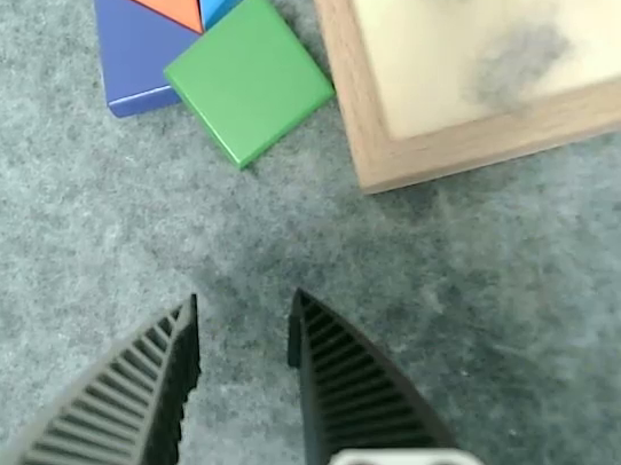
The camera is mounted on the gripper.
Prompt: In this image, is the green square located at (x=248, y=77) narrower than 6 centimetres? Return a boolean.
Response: true

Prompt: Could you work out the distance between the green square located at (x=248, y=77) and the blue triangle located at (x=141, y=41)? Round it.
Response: My estimate is 4 centimetres.

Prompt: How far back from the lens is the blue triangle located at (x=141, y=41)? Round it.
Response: 16 centimetres.

